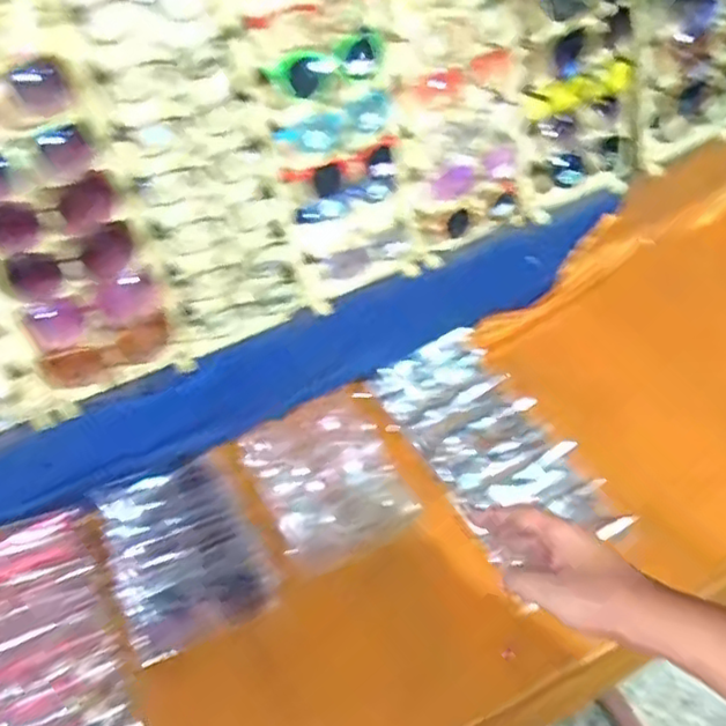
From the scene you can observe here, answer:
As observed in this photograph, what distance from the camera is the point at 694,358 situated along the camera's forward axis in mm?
1046

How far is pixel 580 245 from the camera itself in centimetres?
101.0

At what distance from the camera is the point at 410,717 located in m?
0.790

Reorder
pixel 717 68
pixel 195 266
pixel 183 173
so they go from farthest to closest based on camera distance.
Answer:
pixel 717 68 > pixel 195 266 > pixel 183 173

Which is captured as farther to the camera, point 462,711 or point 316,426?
point 316,426

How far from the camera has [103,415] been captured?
2.888ft

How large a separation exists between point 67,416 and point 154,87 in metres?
0.389

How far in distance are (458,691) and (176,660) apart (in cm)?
30.4

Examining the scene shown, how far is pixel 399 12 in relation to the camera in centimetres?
78.9

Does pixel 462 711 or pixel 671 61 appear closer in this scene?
pixel 462 711

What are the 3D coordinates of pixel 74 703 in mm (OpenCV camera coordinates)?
(-284, 335, 728)

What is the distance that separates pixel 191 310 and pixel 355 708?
47.5 centimetres

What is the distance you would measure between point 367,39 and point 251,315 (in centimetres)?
33.1

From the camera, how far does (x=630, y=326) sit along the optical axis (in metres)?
1.051

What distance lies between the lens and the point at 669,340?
1048mm

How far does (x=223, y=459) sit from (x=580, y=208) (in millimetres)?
578

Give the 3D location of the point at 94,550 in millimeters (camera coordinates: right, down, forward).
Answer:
(-301, 210, 826)

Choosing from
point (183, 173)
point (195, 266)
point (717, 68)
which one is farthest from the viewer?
point (717, 68)

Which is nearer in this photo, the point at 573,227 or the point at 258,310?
the point at 258,310

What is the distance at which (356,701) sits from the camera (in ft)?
2.568

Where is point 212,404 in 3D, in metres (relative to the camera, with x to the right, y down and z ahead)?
(-0.186, 0.051, 0.913)

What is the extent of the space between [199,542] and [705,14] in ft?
2.903

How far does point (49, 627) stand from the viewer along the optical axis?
77.4cm
